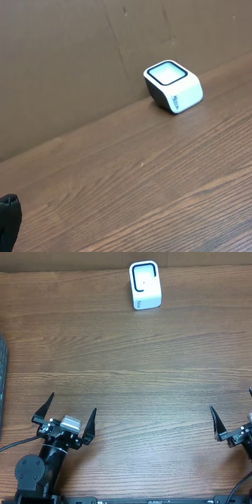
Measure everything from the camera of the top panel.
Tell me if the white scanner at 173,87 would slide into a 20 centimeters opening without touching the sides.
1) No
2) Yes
2) Yes
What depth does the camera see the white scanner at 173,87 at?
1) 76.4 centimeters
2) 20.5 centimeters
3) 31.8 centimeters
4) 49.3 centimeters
4) 49.3 centimeters
